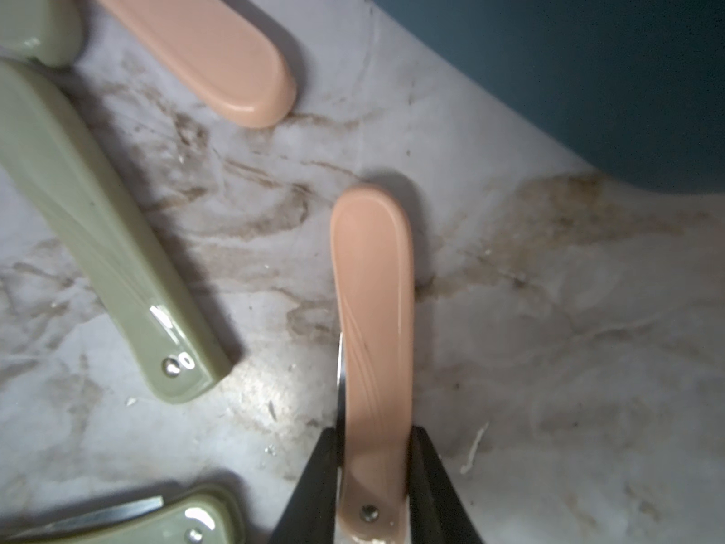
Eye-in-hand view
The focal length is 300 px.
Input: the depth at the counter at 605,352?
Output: about 0.091 metres
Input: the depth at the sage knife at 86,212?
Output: about 0.085 metres
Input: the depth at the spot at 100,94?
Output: about 0.091 metres
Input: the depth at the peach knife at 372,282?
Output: about 0.084 metres
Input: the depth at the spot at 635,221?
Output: about 0.086 metres
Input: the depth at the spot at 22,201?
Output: about 0.095 metres
